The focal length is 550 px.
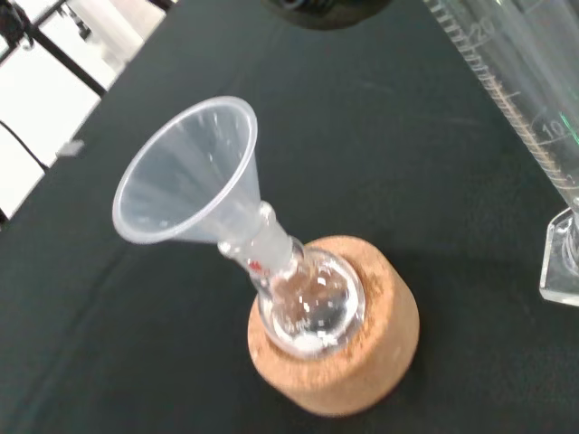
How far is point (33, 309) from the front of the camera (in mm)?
467

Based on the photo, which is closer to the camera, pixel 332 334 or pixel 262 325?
pixel 332 334

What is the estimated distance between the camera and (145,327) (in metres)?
0.373

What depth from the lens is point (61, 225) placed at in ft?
1.761

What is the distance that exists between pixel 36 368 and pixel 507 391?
1.106ft

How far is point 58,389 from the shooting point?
15.11 inches

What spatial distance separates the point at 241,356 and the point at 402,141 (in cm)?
16.4

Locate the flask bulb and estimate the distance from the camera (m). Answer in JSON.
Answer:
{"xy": [308, 303], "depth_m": 0.245}

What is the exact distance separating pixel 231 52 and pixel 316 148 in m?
0.224

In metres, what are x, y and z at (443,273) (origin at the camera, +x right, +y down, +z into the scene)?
(0.075, 0.027, 0.273)

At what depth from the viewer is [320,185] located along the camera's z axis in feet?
1.194

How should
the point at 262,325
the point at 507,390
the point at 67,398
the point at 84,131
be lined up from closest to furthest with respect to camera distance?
the point at 507,390
the point at 262,325
the point at 67,398
the point at 84,131

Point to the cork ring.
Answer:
(353,362)

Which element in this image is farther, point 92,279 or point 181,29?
point 181,29

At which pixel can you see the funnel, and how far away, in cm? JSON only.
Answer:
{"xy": [191, 177], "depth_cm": 23.0}

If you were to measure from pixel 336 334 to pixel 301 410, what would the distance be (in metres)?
0.053

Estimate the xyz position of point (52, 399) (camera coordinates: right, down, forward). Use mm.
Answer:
(-164, 124, 381)

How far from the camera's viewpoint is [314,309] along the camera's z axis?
0.245 meters

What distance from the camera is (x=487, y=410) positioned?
223mm

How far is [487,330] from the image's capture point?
0.243m
